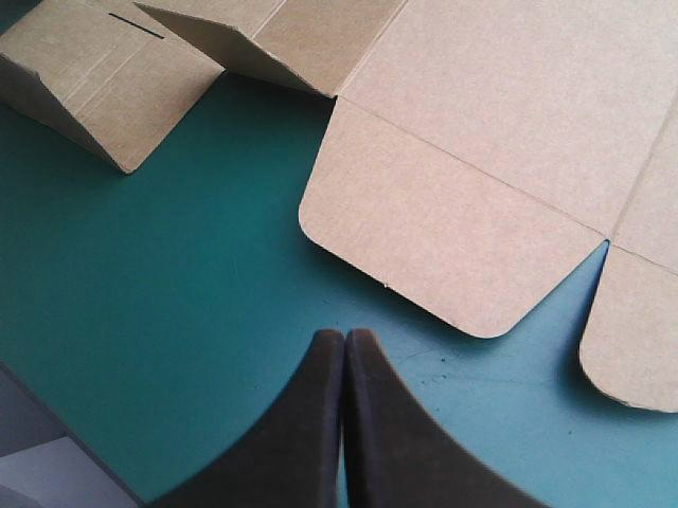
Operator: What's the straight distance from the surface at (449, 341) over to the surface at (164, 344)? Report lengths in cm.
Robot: approximately 15.8 cm
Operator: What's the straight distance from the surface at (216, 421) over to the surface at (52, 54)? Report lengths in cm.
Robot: approximately 29.6 cm
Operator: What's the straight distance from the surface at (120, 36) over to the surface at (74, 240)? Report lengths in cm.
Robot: approximately 16.3 cm
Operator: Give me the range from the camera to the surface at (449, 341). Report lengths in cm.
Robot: approximately 28.1 cm
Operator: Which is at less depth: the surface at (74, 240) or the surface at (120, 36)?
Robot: the surface at (74, 240)
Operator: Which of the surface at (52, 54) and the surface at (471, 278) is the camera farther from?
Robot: the surface at (52, 54)
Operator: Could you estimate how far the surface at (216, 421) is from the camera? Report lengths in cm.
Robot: approximately 27.4 cm
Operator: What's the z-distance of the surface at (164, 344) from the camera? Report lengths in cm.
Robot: approximately 29.5 cm
